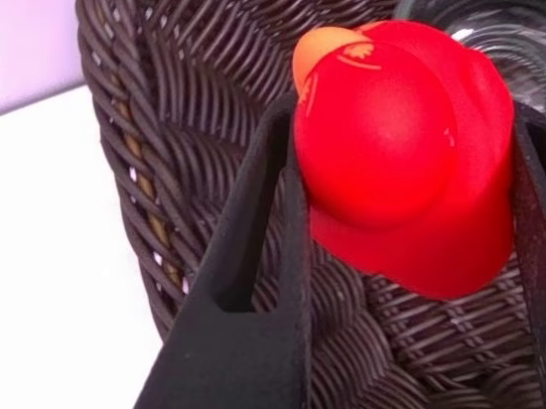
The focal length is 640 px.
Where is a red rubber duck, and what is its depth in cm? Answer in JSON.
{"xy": [407, 110], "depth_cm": 9.6}
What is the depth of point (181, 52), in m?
0.191
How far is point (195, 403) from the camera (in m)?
0.065
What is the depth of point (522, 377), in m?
0.210
